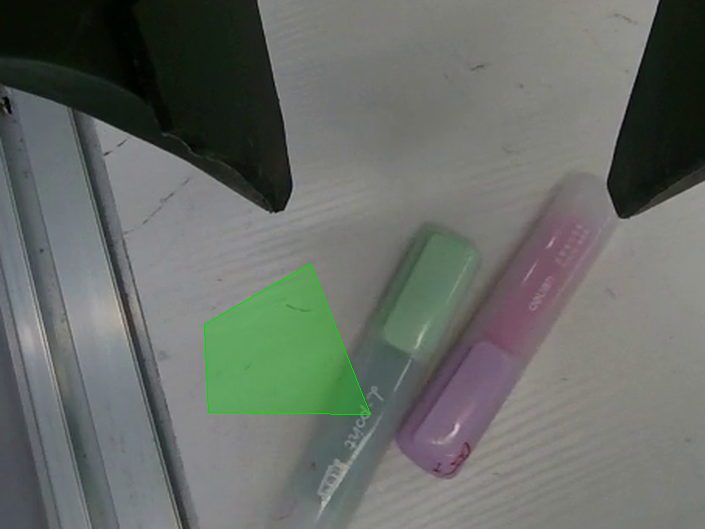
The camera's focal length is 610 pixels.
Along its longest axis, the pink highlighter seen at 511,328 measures 5 inches.
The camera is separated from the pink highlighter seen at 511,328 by 8 inches.
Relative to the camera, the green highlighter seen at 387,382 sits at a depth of 8 inches.
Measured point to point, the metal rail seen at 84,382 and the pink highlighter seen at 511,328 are 6 inches apart.
